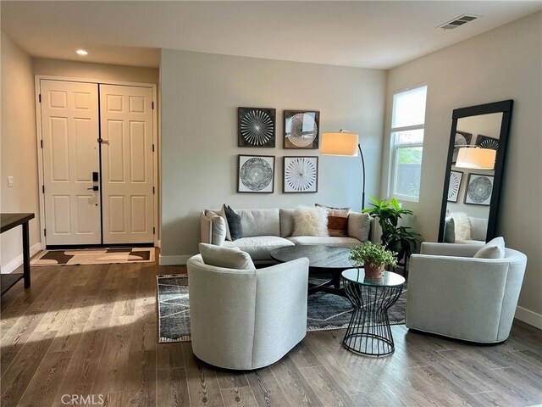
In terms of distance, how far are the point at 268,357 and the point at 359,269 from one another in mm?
1074

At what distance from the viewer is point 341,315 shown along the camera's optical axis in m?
3.53

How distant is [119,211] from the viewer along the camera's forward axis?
594 centimetres

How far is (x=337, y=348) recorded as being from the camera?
2891 millimetres

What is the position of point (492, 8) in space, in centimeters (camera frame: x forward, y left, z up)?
(333, -187, 164)

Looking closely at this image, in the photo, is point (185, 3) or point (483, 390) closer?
point (483, 390)

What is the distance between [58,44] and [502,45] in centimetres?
482

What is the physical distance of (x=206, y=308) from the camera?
2.48m

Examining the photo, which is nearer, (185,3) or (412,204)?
(185,3)

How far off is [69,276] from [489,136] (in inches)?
185

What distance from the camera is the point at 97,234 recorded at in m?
5.90

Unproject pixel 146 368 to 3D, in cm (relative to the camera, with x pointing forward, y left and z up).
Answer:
(255, 80, -107)

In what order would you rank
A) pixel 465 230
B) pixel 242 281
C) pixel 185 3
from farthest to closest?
1. pixel 465 230
2. pixel 185 3
3. pixel 242 281

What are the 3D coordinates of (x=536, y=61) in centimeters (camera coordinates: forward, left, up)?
(342, -230, 123)

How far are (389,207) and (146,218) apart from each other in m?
3.61

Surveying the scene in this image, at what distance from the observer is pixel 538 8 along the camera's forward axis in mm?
3312

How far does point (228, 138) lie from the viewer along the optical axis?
512 cm

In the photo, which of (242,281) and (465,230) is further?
(465,230)

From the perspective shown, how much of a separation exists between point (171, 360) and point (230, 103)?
11.1ft

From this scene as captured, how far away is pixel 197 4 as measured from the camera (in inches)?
131

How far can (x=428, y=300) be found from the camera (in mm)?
3061

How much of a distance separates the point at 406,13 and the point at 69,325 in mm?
3844

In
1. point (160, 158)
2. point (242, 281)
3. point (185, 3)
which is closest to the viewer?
point (242, 281)
